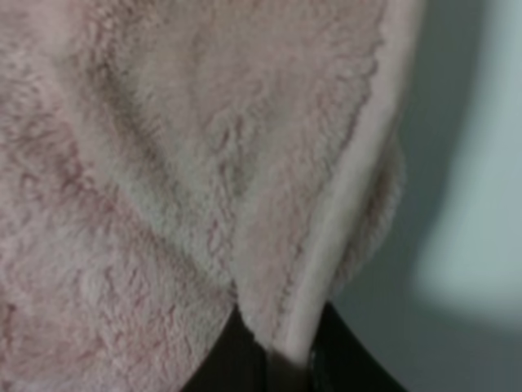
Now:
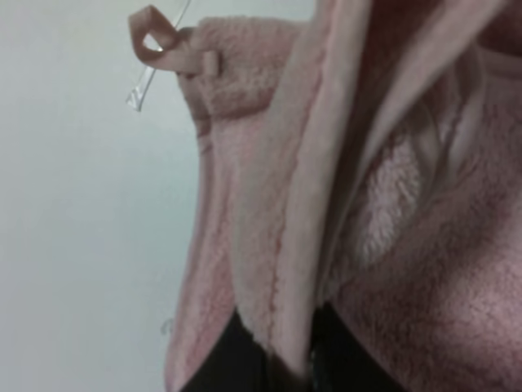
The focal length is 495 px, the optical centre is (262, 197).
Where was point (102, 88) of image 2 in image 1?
out of view
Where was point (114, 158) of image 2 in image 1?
out of view
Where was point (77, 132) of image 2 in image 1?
out of view
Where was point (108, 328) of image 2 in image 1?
out of view
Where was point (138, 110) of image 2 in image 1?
out of view
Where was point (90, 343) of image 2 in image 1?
out of view
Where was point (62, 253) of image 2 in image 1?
out of view
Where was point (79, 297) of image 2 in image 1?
out of view
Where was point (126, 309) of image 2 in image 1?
out of view
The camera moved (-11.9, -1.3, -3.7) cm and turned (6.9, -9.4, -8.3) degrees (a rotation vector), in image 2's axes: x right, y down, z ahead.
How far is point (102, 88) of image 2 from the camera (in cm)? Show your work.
In image 1: out of view, so can't triangulate
Depth by eye ≈ 23.2 cm
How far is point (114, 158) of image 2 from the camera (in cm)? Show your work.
In image 1: out of view, so can't triangulate
Depth by eye ≈ 23.2 cm
